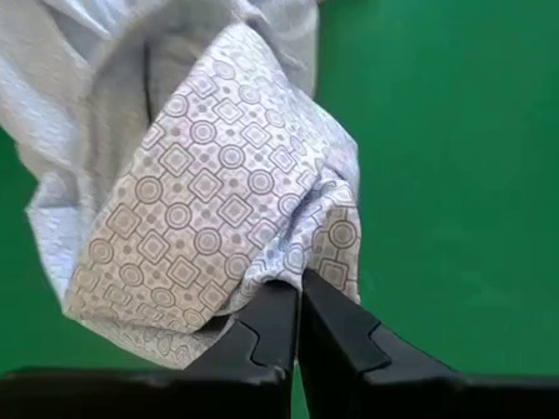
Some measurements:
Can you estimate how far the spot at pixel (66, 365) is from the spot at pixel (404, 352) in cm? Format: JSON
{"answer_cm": 26.0}

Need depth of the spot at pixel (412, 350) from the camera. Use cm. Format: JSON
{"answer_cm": 6.6}

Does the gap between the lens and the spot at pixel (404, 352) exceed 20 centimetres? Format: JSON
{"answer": false}

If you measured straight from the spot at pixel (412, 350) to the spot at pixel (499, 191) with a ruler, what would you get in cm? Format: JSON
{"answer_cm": 26.8}

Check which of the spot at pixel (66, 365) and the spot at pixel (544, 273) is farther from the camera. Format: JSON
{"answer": "spot at pixel (544, 273)"}

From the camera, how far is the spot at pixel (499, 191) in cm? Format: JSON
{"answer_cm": 29.7}

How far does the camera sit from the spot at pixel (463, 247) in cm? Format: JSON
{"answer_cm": 28.9}

